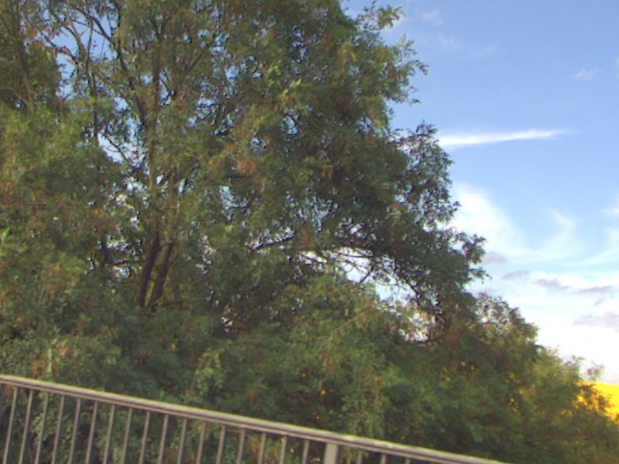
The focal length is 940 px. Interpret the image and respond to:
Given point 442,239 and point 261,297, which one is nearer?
point 261,297

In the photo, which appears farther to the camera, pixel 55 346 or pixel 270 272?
pixel 270 272

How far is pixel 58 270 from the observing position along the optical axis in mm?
7293

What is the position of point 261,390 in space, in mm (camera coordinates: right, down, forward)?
(-473, 1509, 9218)

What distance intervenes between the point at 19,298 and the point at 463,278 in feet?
26.1

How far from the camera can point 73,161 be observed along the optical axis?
9491 millimetres

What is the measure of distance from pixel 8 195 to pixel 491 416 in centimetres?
743

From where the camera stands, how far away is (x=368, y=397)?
31.0 ft

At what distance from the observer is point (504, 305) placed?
52.8 ft

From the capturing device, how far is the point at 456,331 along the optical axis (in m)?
13.3

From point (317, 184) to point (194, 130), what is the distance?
1.61m

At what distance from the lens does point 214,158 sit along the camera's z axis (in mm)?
11139

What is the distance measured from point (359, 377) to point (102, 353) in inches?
123

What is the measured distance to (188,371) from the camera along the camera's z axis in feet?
30.5

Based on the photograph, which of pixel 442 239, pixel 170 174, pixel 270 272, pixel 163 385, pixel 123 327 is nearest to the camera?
pixel 123 327

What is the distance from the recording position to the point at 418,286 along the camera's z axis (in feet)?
46.8

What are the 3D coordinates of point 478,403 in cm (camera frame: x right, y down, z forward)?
(216, 215, 1242)

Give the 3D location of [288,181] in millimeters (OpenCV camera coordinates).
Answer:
(-260, -527, 10743)

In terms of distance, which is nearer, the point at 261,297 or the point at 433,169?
the point at 261,297

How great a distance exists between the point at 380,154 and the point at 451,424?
12.2ft

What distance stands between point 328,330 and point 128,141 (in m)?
7.44

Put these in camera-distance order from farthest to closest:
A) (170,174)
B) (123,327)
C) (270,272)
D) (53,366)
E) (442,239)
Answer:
(442,239) > (170,174) > (270,272) > (123,327) > (53,366)

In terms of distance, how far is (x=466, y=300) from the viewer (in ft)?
43.9
